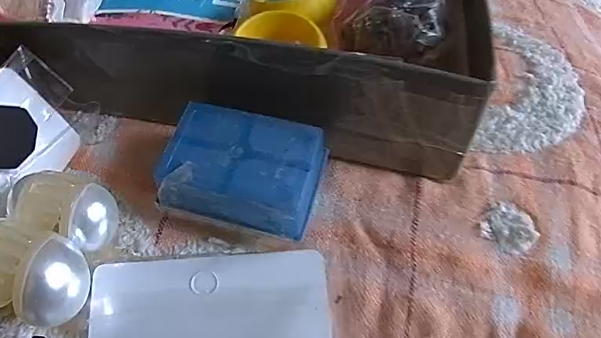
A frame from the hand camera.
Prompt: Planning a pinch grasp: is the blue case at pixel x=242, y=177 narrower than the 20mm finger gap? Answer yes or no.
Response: No.

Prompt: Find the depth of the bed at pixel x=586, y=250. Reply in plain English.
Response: Relative to the camera, the bed at pixel x=586, y=250 sits at a depth of 11.8cm.

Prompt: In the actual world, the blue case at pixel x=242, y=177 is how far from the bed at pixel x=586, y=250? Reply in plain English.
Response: The actual distance between the blue case at pixel x=242, y=177 and the bed at pixel x=586, y=250 is close to 11.0cm.

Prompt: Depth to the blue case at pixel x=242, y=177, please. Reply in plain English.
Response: The distance between the lens and the blue case at pixel x=242, y=177 is 12.5cm.

